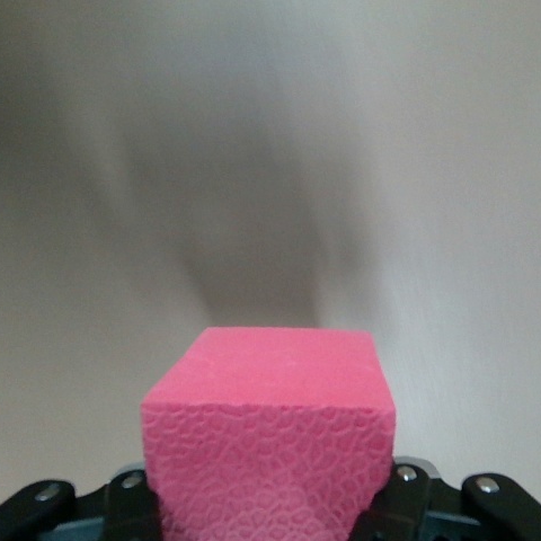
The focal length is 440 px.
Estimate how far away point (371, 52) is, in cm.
23.3
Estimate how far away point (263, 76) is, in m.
0.237
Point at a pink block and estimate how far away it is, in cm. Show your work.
Position in the image: (268, 427)
Edges: (143, 434), (393, 434)
Size in pixels = 393 - 143 = 250 px
Actual size ≈ 5.9 cm
Depth = focal length · actual size / size in pixels = 440 · 5.9 / 250 = 10.4 cm
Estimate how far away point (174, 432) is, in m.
0.102
